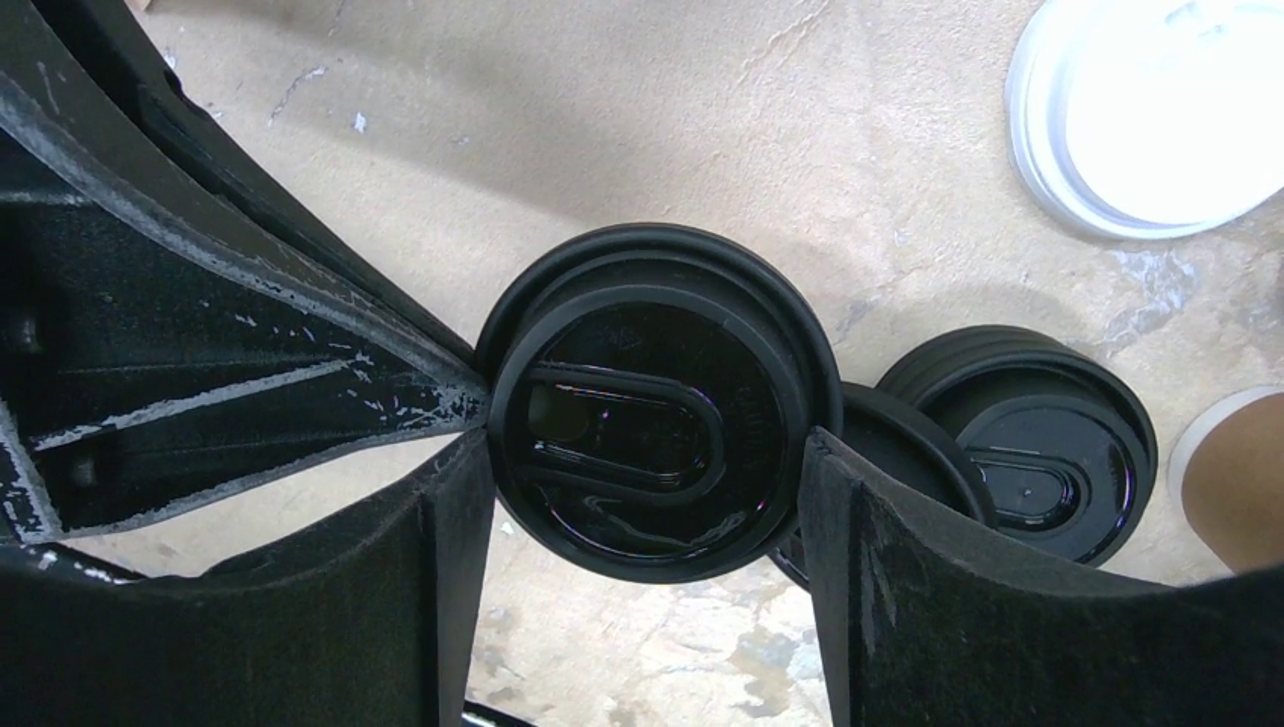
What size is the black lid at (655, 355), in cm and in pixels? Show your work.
Physical size ≈ 8.1 cm
Edge pixels: (638, 226), (686, 580)
Size in the image = √((686 − 638)² + (580 − 226)²) = 357 px
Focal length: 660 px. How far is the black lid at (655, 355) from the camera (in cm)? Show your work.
Depth = focal length × physical size ÷ size in the image = 660 × 8.1 ÷ 357 = 15.0 cm
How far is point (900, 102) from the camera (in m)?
0.211
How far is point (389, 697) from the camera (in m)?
0.084
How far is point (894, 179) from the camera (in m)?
0.219
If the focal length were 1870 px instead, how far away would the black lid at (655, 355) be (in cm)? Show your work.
Depth = focal length × physical size ÷ size in the image = 1870 × 8.1 ÷ 357 = 42.4 cm
